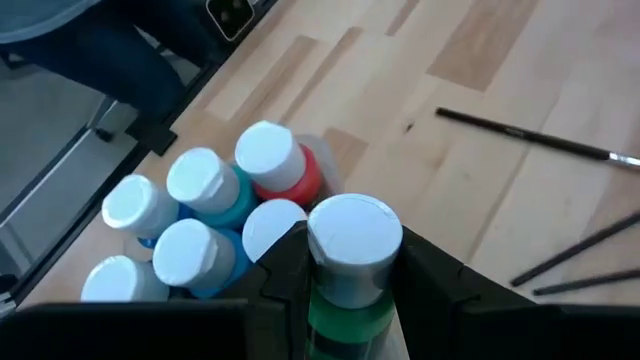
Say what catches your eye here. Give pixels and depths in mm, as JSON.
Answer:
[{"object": "green paint bottle", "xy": [348, 262], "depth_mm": 81}]

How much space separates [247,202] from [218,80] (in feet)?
0.673

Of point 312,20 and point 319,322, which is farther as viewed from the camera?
point 312,20

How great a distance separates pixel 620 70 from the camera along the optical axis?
219mm

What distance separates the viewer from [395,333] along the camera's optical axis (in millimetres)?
189

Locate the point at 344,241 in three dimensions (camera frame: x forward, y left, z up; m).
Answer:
(0.086, -0.006, -0.016)

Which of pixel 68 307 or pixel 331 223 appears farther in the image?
pixel 331 223

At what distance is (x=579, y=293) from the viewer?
174 mm

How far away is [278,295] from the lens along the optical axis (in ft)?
0.201

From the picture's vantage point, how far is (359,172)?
0.781 ft

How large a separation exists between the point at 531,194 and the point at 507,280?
0.186 feet

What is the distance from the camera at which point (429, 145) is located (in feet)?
0.764

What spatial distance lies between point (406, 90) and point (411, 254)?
0.669 ft

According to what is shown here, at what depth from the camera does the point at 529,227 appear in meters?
0.194

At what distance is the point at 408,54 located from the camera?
10.72 inches

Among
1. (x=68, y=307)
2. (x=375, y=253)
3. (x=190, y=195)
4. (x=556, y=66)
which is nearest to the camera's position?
(x=68, y=307)

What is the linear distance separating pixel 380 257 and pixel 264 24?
32.2 cm

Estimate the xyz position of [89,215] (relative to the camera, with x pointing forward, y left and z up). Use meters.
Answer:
(0.287, 0.206, -0.030)
